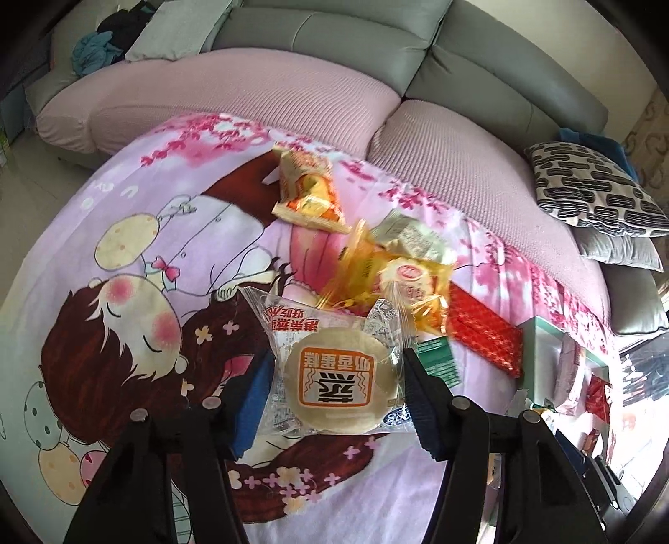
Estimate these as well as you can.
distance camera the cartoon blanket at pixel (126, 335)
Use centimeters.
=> 14.1
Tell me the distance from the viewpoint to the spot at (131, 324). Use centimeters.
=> 14.5
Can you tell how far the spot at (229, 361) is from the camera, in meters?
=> 0.161
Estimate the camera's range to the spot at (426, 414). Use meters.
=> 0.075
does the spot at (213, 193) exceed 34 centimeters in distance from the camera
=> no
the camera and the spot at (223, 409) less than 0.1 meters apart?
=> yes
